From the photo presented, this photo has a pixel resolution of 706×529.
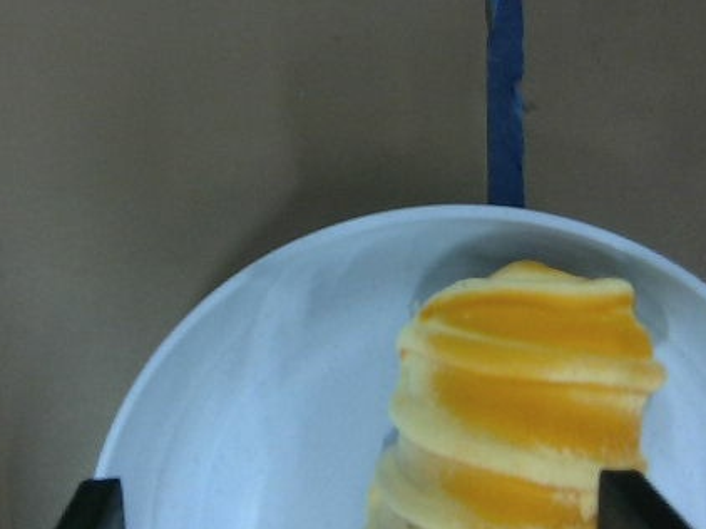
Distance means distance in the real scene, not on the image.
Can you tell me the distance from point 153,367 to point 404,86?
0.102 m

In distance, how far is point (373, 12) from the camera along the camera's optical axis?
0.704 feet

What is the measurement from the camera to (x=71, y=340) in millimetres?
228

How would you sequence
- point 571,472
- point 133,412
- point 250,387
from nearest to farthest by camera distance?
point 571,472 < point 133,412 < point 250,387

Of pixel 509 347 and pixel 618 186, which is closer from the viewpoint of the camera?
pixel 509 347

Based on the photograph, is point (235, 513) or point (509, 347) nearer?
point (509, 347)

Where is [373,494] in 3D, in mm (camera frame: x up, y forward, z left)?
(-59, 206, -5)

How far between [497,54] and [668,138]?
0.052m

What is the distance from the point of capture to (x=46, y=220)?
8.81 inches

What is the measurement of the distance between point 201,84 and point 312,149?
0.037 metres

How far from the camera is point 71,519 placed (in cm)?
12.9

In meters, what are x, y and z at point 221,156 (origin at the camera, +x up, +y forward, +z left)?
(0.031, 0.220, 0.038)

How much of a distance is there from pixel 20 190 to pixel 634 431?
0.178 meters

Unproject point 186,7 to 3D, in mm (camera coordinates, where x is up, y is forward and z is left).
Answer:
(73, 215, 47)

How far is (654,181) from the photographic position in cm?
22.0

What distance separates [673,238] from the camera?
0.728ft

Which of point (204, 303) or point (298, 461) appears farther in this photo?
point (298, 461)

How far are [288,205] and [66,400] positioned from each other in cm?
8.9

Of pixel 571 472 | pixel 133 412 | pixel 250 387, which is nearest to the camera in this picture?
pixel 571 472

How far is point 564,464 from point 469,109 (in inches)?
3.79

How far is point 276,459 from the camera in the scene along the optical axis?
0.228 m

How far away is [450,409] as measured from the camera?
185 mm

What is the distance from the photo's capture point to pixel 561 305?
0.610 ft
